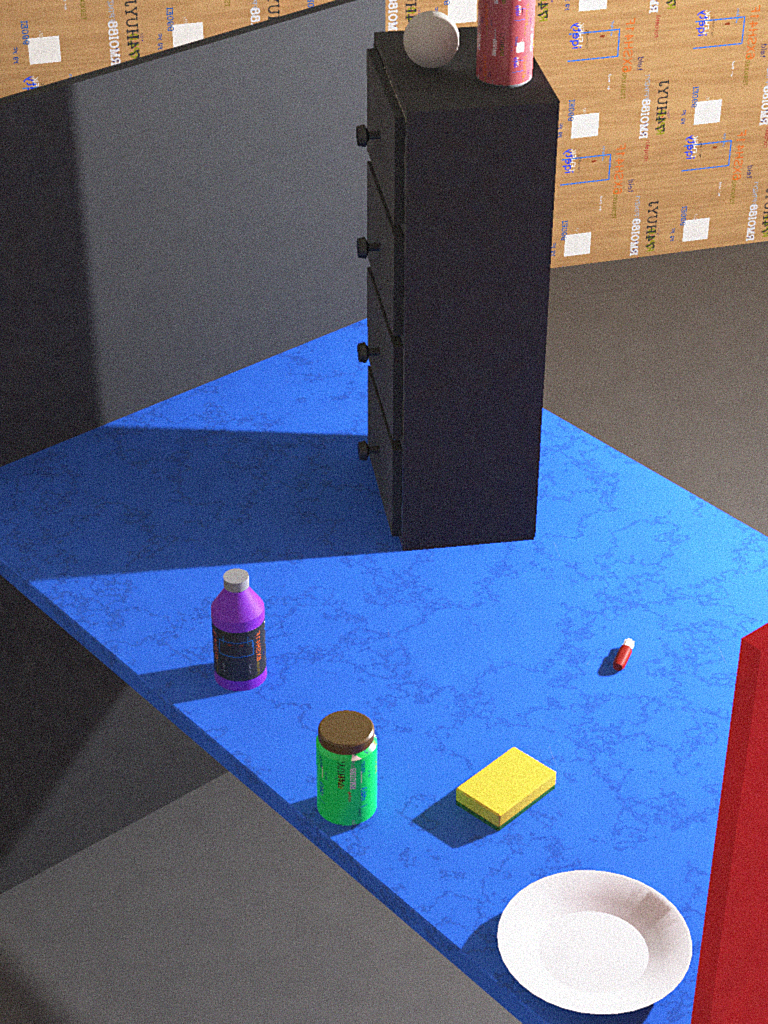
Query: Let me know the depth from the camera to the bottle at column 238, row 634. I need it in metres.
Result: Approximately 2.36 metres.
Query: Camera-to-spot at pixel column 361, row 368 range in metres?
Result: Approximately 3.04 metres.
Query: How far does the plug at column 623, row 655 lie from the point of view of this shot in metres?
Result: Approximately 2.44 metres.
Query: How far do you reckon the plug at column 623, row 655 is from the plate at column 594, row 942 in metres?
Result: Approximately 0.47 metres.
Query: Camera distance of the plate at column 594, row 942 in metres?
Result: Approximately 2.07 metres.
